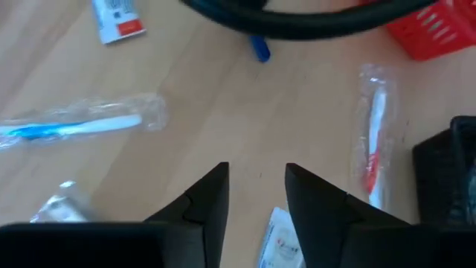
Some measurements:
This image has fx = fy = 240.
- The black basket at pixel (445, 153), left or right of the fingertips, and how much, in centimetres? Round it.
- It's 13 centimetres to the right.
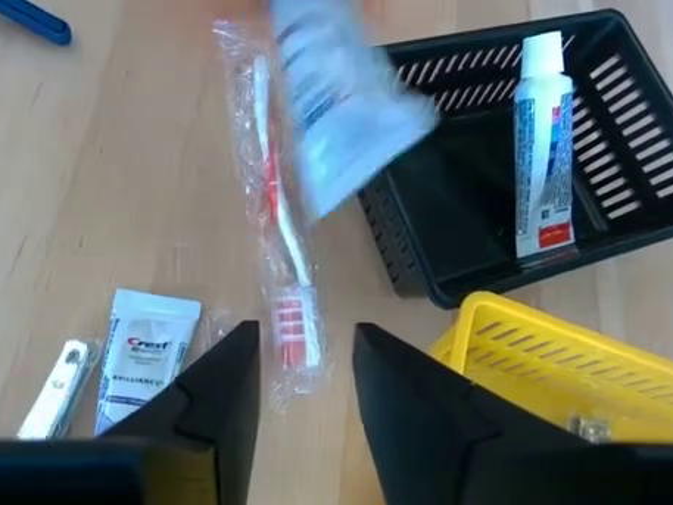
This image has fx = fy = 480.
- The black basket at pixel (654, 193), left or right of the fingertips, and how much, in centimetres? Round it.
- It's 17 centimetres to the right.
